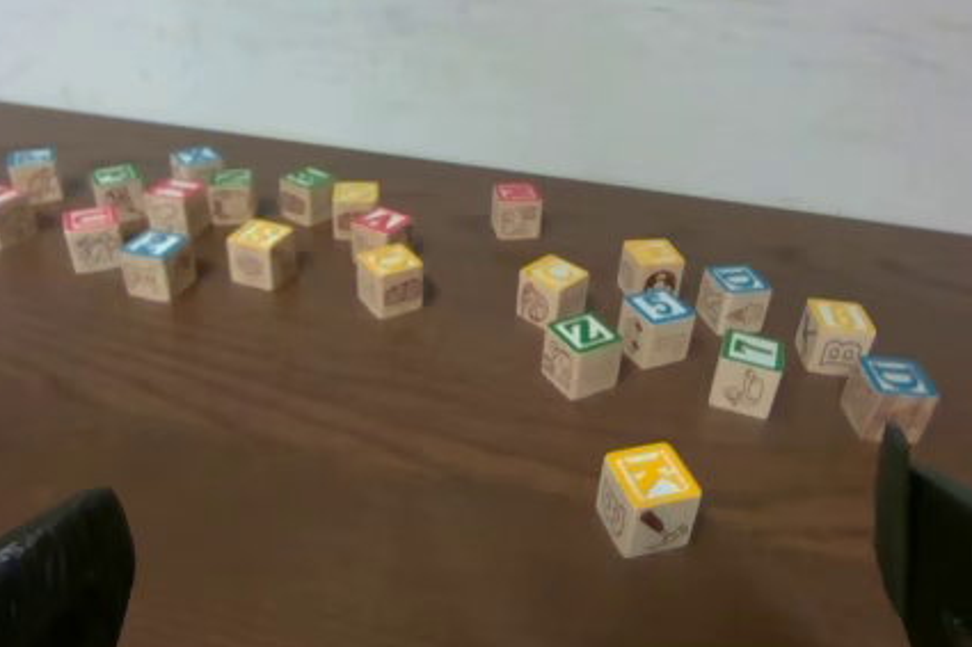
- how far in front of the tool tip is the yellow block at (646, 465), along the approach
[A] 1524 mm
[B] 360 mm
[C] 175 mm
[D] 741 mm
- C
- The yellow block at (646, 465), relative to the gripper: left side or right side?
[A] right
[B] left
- A
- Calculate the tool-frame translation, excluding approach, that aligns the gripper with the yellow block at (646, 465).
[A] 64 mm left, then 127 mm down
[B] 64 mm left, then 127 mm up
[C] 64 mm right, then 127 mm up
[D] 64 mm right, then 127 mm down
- D
